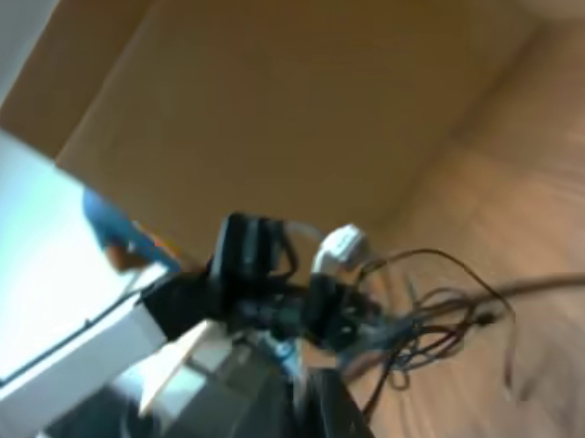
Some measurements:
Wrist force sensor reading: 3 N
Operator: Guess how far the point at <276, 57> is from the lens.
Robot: 961 mm.
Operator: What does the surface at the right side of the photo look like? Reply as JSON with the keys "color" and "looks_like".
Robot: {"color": "brown", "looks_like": "wood"}
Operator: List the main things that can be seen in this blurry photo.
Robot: dark cables, black objects, a small white blocky item, a large brown panel-like surface
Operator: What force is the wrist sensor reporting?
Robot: 3 N
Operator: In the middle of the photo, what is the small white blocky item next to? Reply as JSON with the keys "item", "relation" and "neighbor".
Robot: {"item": "small white blocky item", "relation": "next to", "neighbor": "black objects and cables"}
